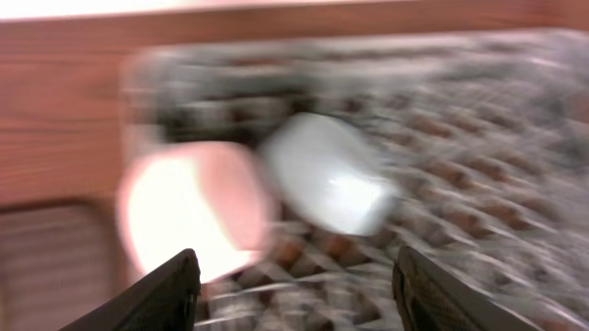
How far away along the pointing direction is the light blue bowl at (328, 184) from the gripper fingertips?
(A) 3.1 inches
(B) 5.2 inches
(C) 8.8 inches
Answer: (B) 5.2 inches
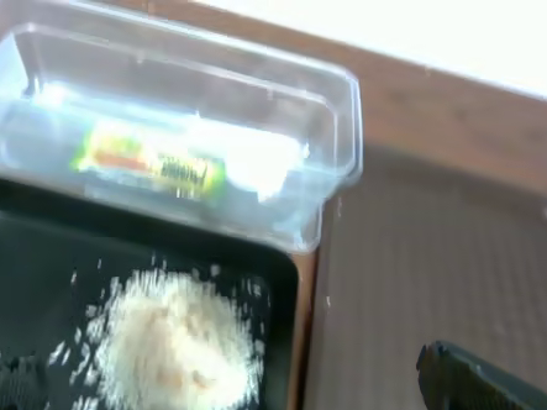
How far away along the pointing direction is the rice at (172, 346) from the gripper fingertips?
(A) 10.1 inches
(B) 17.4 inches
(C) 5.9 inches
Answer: (C) 5.9 inches
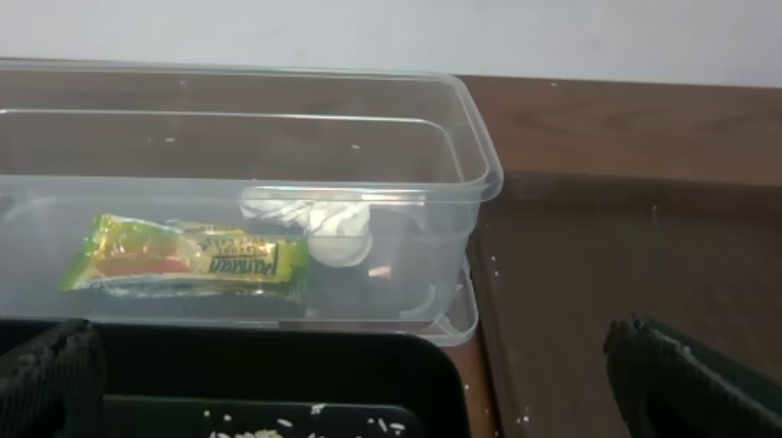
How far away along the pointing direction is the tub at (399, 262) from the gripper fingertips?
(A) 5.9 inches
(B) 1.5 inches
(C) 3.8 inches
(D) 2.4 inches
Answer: (A) 5.9 inches
